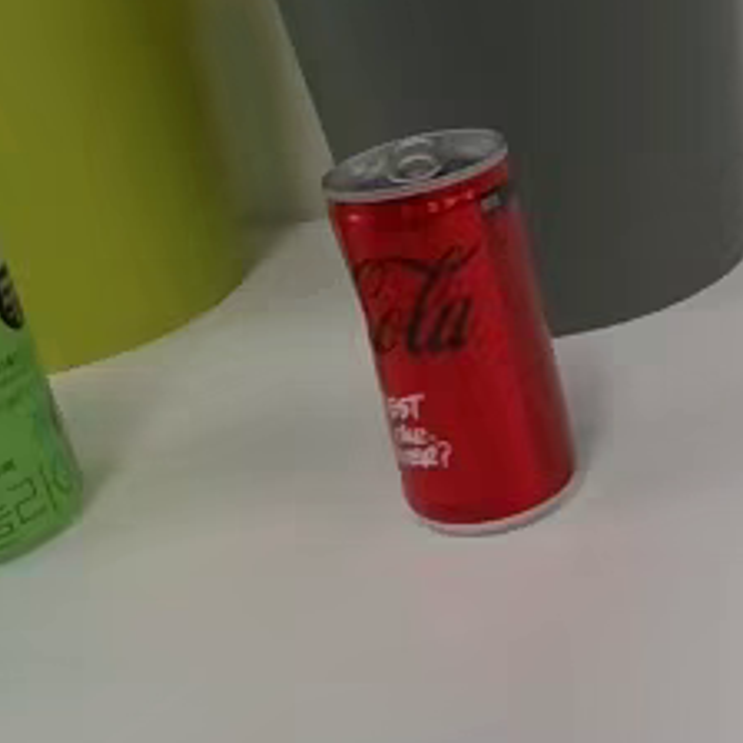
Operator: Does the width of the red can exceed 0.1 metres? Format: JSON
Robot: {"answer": false}
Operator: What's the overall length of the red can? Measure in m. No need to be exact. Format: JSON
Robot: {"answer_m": 0.11}
